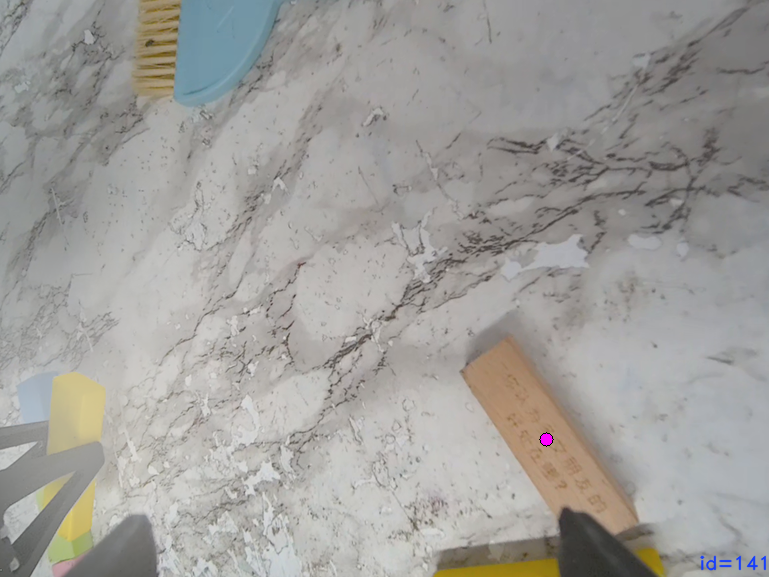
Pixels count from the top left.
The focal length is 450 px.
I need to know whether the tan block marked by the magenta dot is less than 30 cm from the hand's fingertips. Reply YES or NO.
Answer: YES
